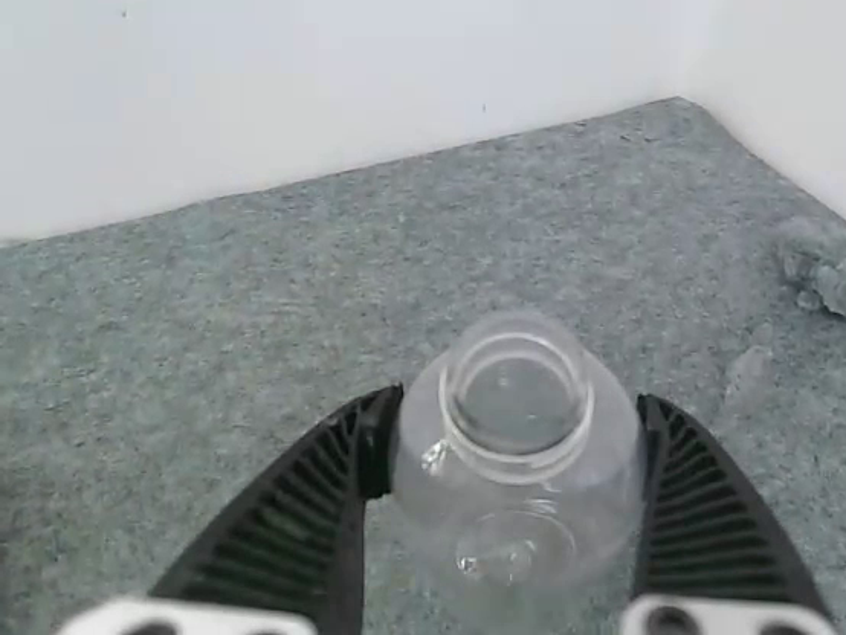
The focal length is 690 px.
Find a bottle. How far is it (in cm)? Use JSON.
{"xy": [516, 452], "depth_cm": 11.1}
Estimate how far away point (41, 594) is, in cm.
30.0
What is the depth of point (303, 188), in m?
0.550
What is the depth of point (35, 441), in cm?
35.7
